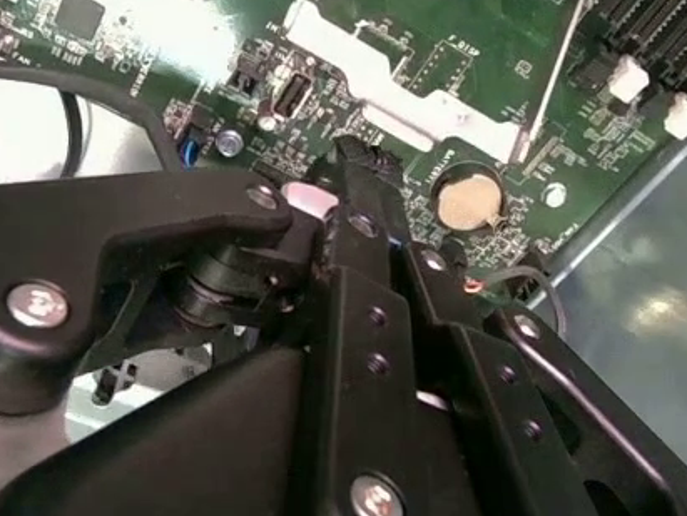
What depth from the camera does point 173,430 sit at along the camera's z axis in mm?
67

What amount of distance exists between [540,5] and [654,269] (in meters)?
0.079

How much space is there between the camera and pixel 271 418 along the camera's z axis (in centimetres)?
7.6

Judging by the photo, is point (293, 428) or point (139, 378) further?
point (139, 378)

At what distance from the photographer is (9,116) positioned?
0.649 feet

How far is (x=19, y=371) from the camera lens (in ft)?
0.208

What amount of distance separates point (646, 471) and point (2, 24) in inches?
7.03

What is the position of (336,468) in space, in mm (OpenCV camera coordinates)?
(-1, 20, 65)

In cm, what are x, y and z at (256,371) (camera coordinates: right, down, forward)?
(-1.1, 1.4, 8.1)

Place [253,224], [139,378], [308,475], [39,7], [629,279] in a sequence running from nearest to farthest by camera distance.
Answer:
[308,475]
[253,224]
[139,378]
[39,7]
[629,279]

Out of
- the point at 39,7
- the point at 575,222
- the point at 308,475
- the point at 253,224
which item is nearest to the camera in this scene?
the point at 308,475

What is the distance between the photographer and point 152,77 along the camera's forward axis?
0.591ft

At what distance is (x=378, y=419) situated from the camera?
7.5 centimetres

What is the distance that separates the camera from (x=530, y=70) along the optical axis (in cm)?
18.4

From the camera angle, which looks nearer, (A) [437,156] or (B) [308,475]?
(B) [308,475]

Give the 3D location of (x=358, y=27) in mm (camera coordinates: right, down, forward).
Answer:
(4, -62, 175)

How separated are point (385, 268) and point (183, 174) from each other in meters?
0.038

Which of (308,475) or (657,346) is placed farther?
(657,346)

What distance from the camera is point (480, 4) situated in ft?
0.567

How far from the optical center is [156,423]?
0.068 m

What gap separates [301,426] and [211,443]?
0.036 ft

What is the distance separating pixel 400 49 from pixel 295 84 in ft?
0.103
